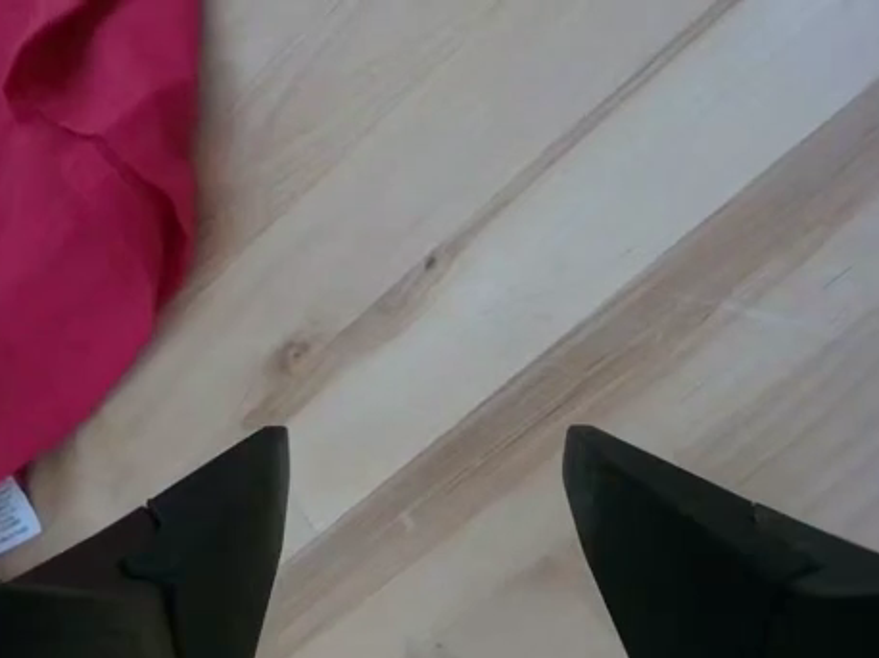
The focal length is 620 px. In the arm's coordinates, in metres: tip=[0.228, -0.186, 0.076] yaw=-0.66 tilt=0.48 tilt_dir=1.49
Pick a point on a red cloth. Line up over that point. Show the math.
Red cloth: pixel (70, 181)
Spot straight below the gripper: (487, 424)
Gap right in the image ≈ -0.134 m
Gap up in the image ≈ 0.082 m
Image right, in the arm's axes = (cos(yaw), sin(yaw)) = (cos(-0.66), sin(-0.66)) = (0.790, -0.613)
Image up, in the arm's axes = (-sin(yaw), cos(yaw)) = (0.613, 0.790)
Move = gap right · image right + gap up · image up = -0.134 · (0.790, -0.613) + 0.082 · (0.613, 0.790) = (-0.056, 0.147) m
New position = tip + move = (0.228, -0.186) + (-0.056, 0.147) = (0.172, -0.039) m
Length of the move = √((-0.056)² + 0.147²) = 0.157 m
Lined up already (within 0.02 m)? 0.157 ≥ 0.02, so no
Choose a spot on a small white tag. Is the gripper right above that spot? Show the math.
Small white tag: pixel (0, 518)
Spot straight below the gripper: (487, 424)
Gap right in the image ≈ -0.191 m
Gap up in the image ≈ -0.039 m
Image right, in the arm's axes = (cos(yaw), sin(yaw)) = (cos(-0.66), sin(-0.66)) = (0.790, -0.613)
Image up, in the arm's axes = (-sin(yaw), cos(yaw)) = (0.613, 0.790)
Move = gap right · image right + gap up · image up = -0.191 · (0.790, -0.613) + (-0.039) · (0.613, 0.790) = (-0.175, 0.086) m
New position = tip + move = (0.228, -0.186) + (-0.175, 0.086) = (0.053, -0.100) m
Length of the move = √((-0.175)² + 0.086²) = 0.195 m
Lined up (within 0.02 m)? 0.195 ≥ 0.02, so no
